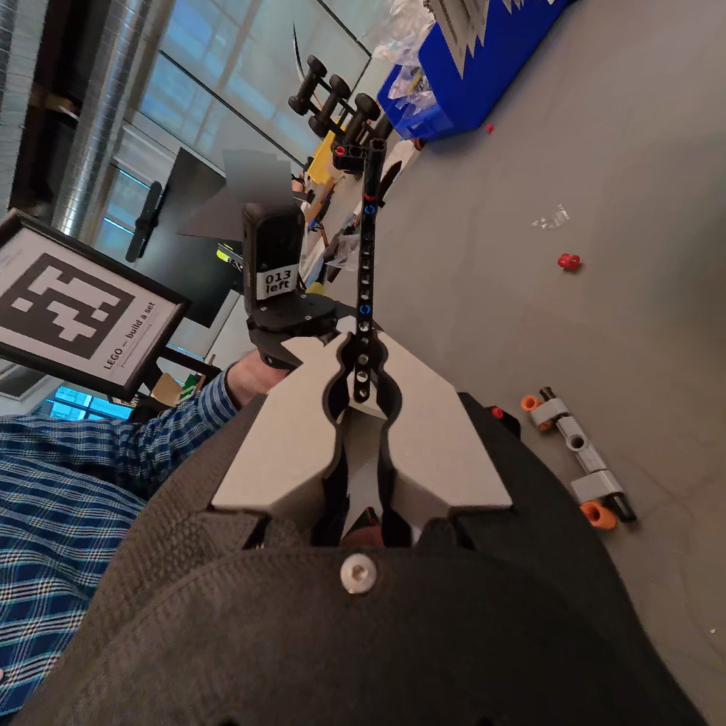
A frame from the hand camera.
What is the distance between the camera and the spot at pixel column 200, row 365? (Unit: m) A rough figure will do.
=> 0.68 m
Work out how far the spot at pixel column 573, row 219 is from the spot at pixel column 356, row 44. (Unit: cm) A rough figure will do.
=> 535 cm
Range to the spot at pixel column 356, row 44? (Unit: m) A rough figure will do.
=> 3.82 m
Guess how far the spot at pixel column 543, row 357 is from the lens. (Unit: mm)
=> 158 mm
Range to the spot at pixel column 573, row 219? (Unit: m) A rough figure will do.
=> 0.18 m
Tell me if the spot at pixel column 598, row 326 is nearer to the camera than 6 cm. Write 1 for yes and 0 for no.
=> 0
